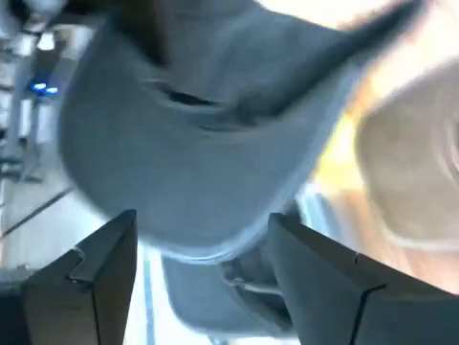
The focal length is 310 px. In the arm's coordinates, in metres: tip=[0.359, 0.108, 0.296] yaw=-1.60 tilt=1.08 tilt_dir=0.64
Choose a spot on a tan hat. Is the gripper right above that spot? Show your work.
Tan hat: at (423, 140)
Where the gripper would land: (437, 277)
Offset right in the image ≈ 0.028 m (measured parallel to the ground, though from here the point appears left of the landing spot)
Offset up in the image ≈ 0.122 m
Image right, in the arm's axes = (cos(yaw), sin(yaw)) = (cos(-1.60), sin(-1.60)) = (-0.029, -1.000)
Image up, in the arm's axes = (-sin(yaw), cos(yaw)) = (1.000, -0.029)
Move = offset right · image right + offset up · image up = 0.028 · (-0.029, -1.000) + 0.122 · (1.000, -0.029) = (0.121, -0.032) m
Target = tip + move = (0.359, 0.108) + (0.121, -0.032) = (0.480, 0.076) m
Length of the move = √(0.121² + (-0.032)²) = 0.125 m
Lined up (within 0.02 m)? 0.125 ≥ 0.02, so no
